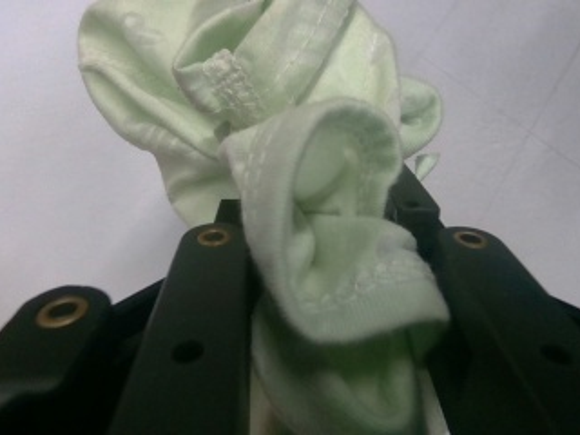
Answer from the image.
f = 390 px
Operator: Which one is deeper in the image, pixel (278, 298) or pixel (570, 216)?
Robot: pixel (570, 216)
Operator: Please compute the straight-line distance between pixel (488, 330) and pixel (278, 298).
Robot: ~35 millimeters
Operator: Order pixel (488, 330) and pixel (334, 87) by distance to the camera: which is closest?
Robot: pixel (488, 330)
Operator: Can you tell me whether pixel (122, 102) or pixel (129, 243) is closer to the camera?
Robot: pixel (122, 102)
